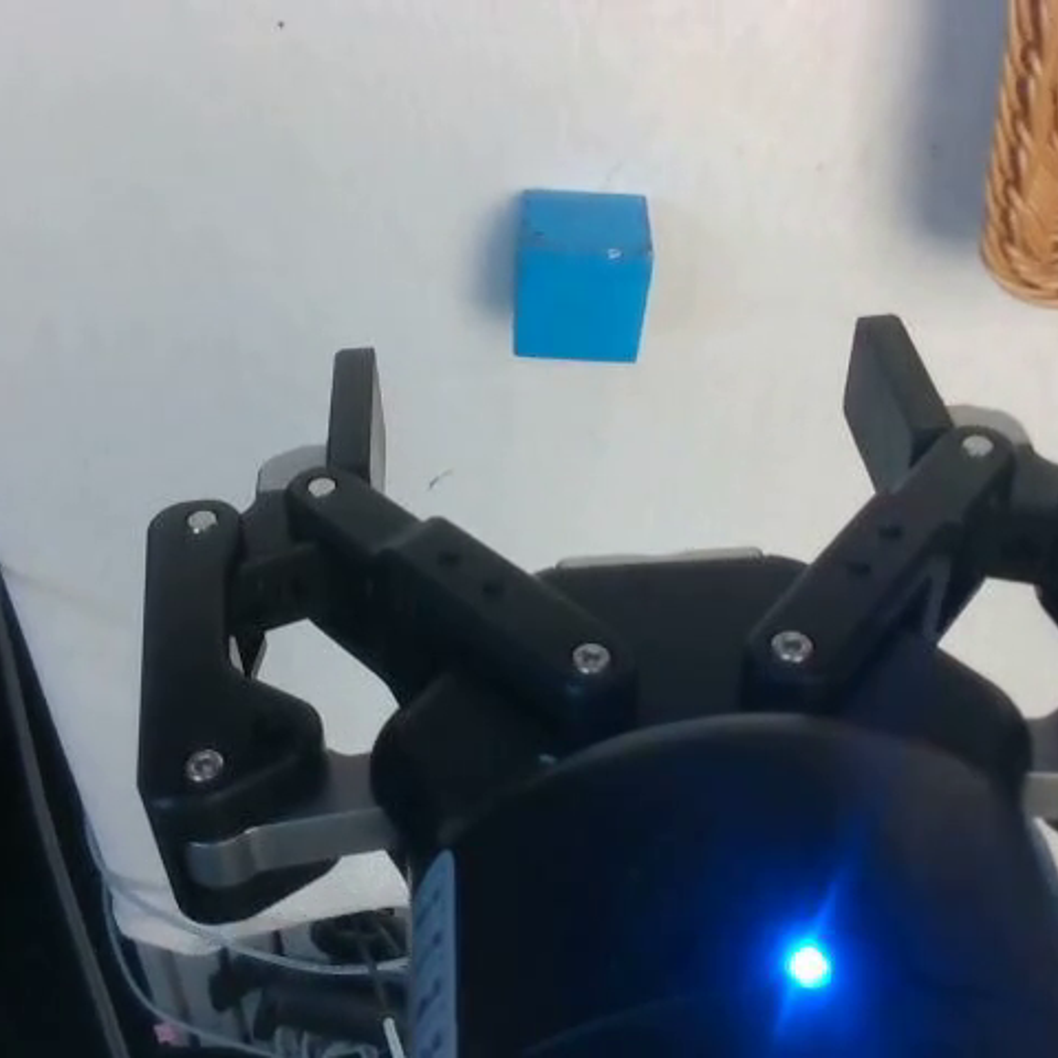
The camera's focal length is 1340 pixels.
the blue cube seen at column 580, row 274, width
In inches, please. Looks like 2.0 in.
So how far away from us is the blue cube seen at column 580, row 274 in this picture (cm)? It's about 51.0 cm away.
